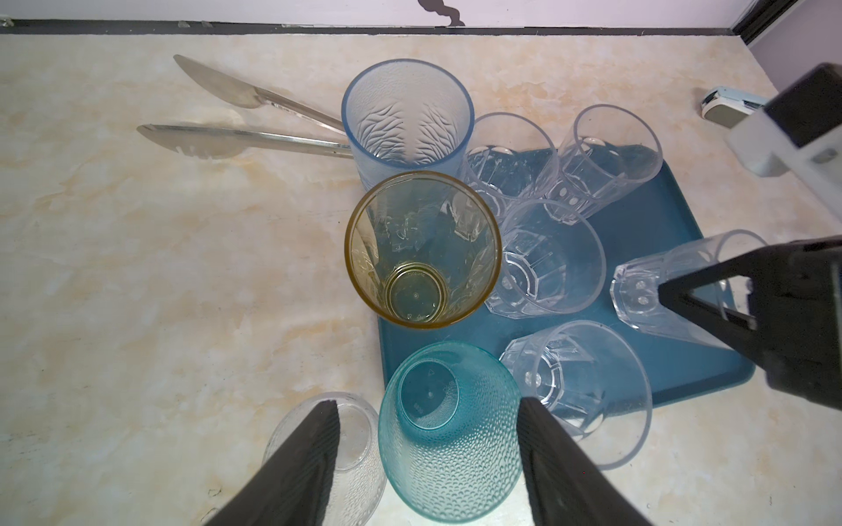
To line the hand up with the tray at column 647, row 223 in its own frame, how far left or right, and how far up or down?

You'd move 26.6 centimeters to the right and 4.2 centimeters down.

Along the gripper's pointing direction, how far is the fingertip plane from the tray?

26.5 centimeters along the approach axis.

